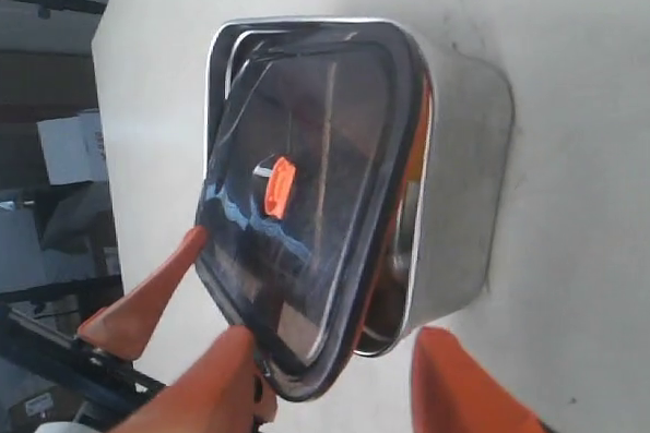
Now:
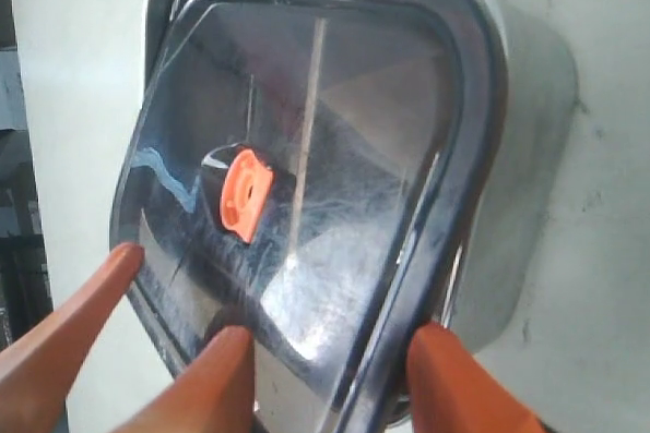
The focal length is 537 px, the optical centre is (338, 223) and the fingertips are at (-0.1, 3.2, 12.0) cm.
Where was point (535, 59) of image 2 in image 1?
[470, 86]
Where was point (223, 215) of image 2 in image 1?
[266, 206]
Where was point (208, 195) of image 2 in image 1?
[256, 194]
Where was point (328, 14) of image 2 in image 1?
[337, 58]
